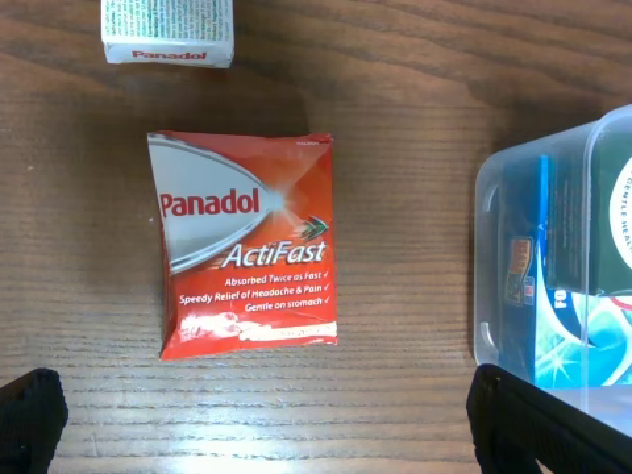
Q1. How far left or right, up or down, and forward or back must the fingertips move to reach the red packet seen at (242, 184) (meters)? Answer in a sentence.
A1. The TCP reaches the red packet after a tool-frame translation of 0.004 m to the left, 0.021 m up and 0.076 m forward.

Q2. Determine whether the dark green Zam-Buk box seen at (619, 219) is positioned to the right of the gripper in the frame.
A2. yes

